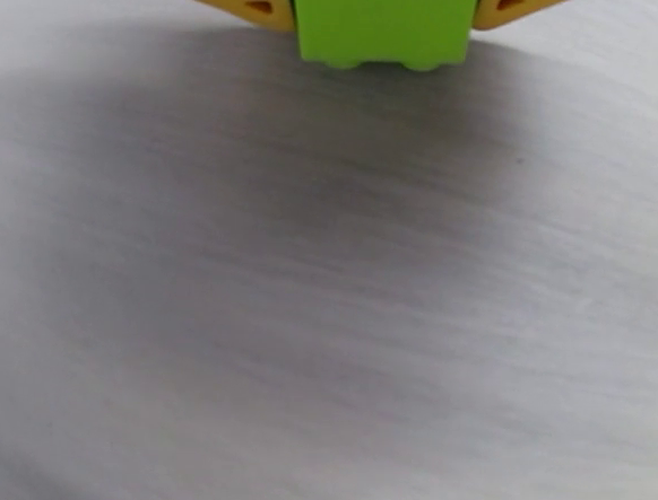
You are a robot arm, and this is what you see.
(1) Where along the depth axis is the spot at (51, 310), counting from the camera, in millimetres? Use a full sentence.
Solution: The spot at (51, 310) lies at roughly 70 millimetres from the camera.
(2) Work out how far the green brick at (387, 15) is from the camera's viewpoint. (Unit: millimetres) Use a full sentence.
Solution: The green brick at (387, 15) has a depth from the camera of 70 millimetres.
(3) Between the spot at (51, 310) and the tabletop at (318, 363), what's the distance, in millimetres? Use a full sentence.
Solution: The spot at (51, 310) and the tabletop at (318, 363) sit about 46 millimetres from each other.
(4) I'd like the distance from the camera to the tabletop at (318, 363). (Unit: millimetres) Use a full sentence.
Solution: The camera sees the tabletop at (318, 363) at a depth of 67 millimetres.
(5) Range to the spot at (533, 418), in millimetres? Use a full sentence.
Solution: The spot at (533, 418) lies at roughly 62 millimetres from the camera.
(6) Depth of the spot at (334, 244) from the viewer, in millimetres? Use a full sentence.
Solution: The picture puts the spot at (334, 244) at a depth of 74 millimetres.
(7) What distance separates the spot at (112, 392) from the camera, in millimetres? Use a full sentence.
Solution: The distance between the lens and the spot at (112, 392) is 64 millimetres.
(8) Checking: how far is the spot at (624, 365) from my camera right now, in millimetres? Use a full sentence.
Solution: The spot at (624, 365) is at a depth of 65 millimetres.
